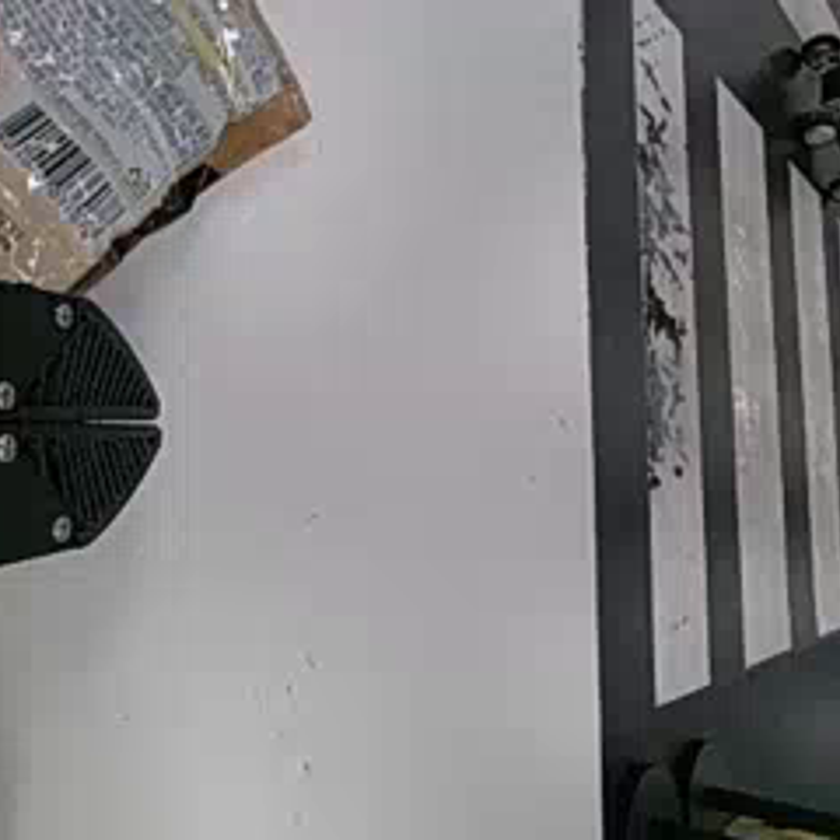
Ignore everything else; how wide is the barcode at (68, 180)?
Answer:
1.8 cm.
